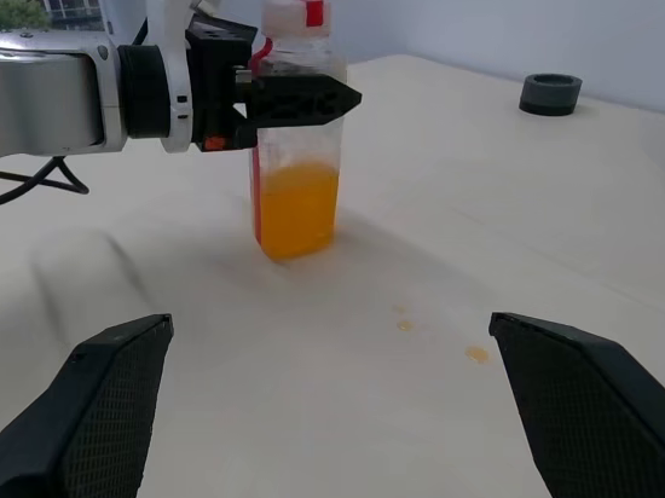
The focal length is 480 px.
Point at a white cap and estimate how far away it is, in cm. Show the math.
Location: (291, 16)
Endpoints: (262, 16), (330, 16)
Size in the image = 330 - 262 = 68 px
Physical size ~ 3.7 cm
Distance from the camera = focal length * physical size / size in the image = 480 * 3.7 / 68 = 26.1 cm
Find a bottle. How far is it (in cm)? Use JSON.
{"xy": [296, 161], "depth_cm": 29.6}
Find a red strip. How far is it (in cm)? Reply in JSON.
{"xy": [267, 47], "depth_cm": 25.9}
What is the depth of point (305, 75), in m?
0.261
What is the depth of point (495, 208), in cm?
38.0
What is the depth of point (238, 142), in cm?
27.6
